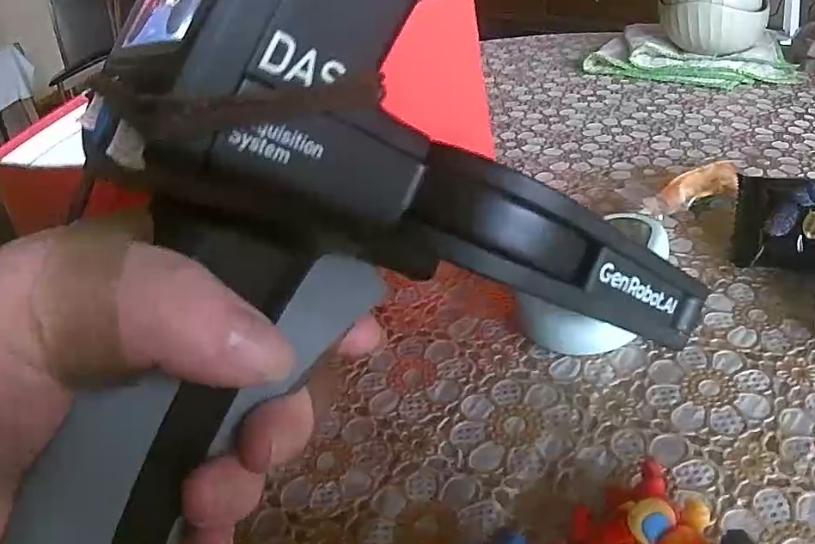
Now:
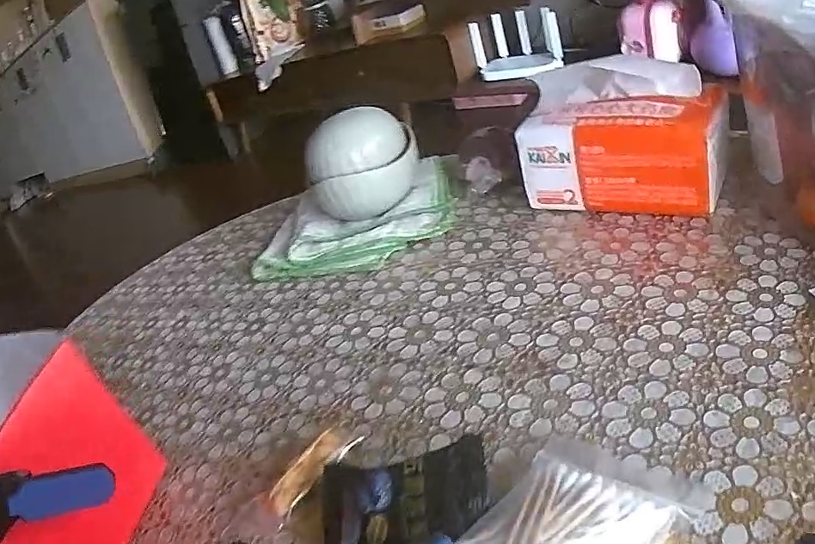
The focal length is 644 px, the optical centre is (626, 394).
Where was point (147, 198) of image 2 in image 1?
hidden
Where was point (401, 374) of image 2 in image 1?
[777, 157]
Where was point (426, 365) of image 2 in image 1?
[802, 157]
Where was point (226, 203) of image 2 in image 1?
hidden
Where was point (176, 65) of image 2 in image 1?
out of view
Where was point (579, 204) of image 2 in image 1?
out of view
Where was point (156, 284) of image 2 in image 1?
hidden
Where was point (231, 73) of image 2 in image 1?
out of view
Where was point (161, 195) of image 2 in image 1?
hidden
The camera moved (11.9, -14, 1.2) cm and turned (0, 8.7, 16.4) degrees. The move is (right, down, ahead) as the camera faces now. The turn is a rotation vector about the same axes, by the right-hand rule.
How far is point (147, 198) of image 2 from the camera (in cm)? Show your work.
In image 1: hidden, so can't triangulate
Depth by eye ≈ 210.3 cm
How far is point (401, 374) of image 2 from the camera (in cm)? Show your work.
In image 1: (777, 157)
Lens distortion: too large to triangulate
Depth by eye ≈ 34.8 cm
